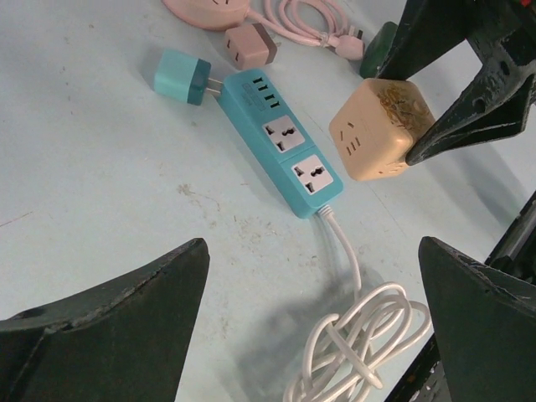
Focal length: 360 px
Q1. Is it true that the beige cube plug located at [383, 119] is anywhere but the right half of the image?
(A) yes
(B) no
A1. B

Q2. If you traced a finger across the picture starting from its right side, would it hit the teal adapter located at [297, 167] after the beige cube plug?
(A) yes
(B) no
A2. A

